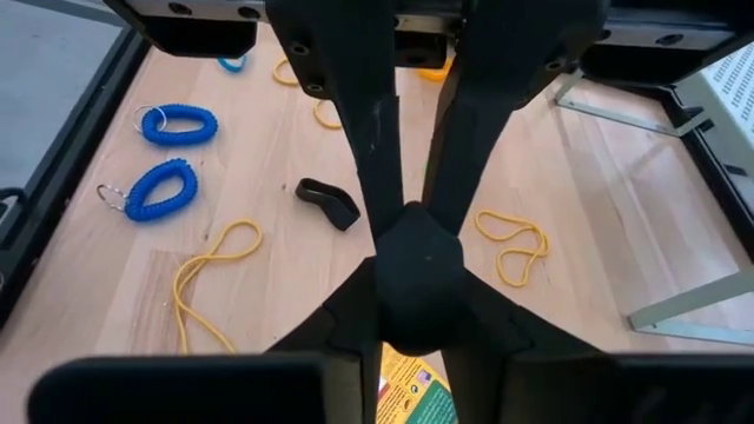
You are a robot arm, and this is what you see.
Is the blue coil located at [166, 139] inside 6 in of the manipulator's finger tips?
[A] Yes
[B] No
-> B
